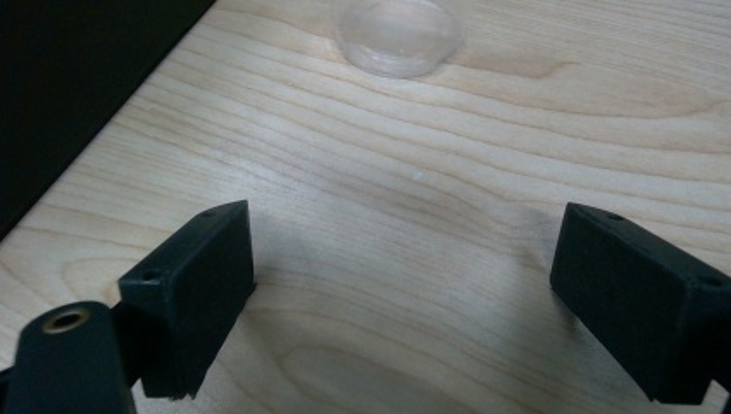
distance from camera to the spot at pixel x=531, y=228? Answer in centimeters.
Approximately 10.8 centimeters.
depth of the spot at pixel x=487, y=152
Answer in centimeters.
Approximately 12.0 centimeters.
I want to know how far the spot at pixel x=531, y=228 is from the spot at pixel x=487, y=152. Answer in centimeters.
Approximately 2.8 centimeters.
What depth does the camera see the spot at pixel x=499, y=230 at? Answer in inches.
Approximately 4.2 inches.
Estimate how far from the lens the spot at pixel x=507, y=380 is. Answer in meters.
Approximately 0.090 meters.
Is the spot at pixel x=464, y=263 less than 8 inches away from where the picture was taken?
Yes.
